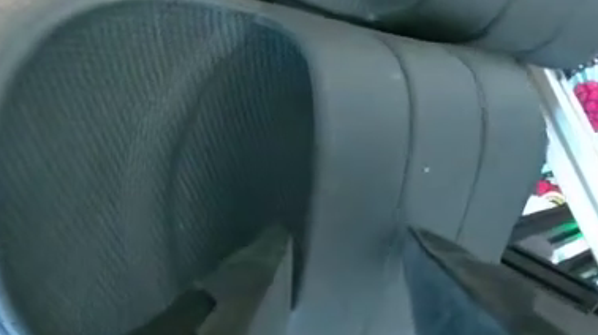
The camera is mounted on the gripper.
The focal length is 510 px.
Estimate the sideways and vertical offset of the black slide seen at (325, 114) from the gripper's line of sight. Measure in millimetres. No need to be exact.
Answer:
6 mm left, 28 mm up
How far in the gripper's pointing direction does the black slide seen at (325, 114) lie beyond the fingertips in millimetres? No need to be exact.
Answer:
5 mm
